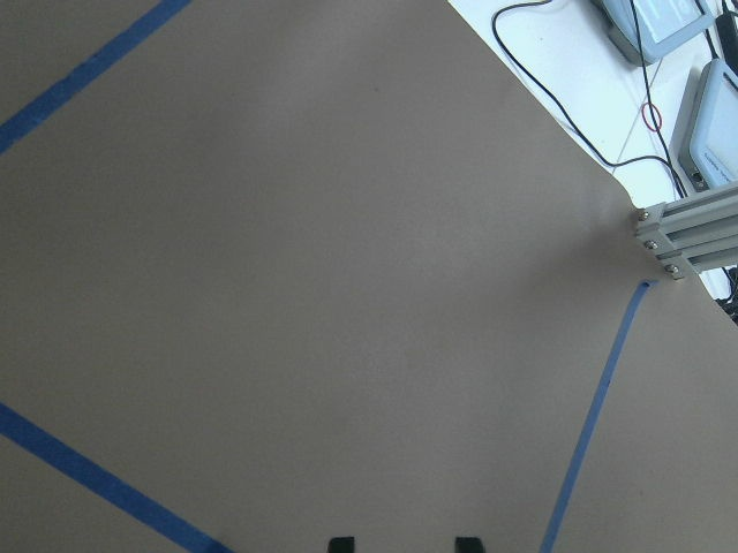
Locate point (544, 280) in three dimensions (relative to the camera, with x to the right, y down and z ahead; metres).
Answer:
(0.134, 0.001, 0.410)

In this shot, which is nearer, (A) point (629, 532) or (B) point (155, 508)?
(B) point (155, 508)

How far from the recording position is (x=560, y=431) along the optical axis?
0.386 meters

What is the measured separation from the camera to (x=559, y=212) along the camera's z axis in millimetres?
433

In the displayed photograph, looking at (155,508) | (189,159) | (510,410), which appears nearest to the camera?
(155,508)

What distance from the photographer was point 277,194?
31.7 centimetres

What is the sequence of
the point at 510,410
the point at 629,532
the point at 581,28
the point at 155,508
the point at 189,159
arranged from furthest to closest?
the point at 581,28
the point at 629,532
the point at 510,410
the point at 189,159
the point at 155,508

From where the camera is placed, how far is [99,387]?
25.2cm

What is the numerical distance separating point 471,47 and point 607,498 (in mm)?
358

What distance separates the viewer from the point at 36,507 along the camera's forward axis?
231mm

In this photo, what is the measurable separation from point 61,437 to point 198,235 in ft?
0.382

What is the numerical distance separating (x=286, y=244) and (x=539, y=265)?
0.666 ft

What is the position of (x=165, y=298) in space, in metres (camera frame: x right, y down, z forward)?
(-0.104, 0.010, 0.274)

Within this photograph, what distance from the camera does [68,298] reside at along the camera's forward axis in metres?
0.253

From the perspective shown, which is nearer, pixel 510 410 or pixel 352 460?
pixel 352 460

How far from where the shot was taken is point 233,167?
30.7 cm

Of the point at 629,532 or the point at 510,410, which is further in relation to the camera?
the point at 629,532

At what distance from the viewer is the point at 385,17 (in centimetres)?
38.6

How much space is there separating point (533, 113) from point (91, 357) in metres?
0.370

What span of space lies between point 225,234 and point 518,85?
0.282 metres

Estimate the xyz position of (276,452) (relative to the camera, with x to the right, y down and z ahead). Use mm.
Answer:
(-50, 92, 286)

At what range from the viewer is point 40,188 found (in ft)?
0.843

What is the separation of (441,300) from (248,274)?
0.131 metres
